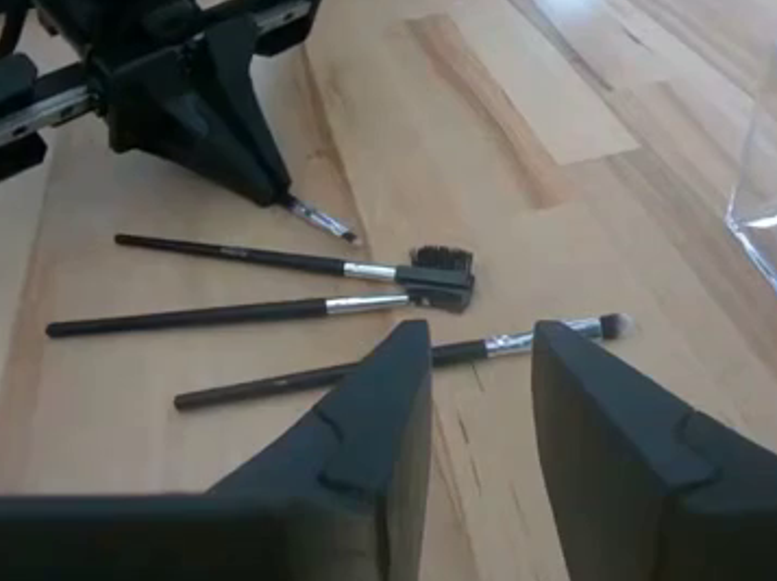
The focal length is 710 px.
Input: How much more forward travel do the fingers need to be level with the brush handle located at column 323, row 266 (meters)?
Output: 0.156 meters.
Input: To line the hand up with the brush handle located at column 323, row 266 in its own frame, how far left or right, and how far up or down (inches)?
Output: Go 1.9 inches to the left and 2.1 inches down.
